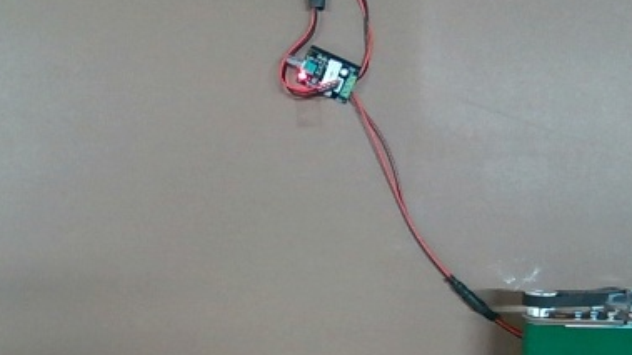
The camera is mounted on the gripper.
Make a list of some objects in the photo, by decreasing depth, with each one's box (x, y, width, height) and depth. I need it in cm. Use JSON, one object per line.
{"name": "black wire connector", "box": [445, 275, 55, 47], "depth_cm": 60.6}
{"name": "small green circuit board", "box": [298, 45, 62, 58], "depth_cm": 57.2}

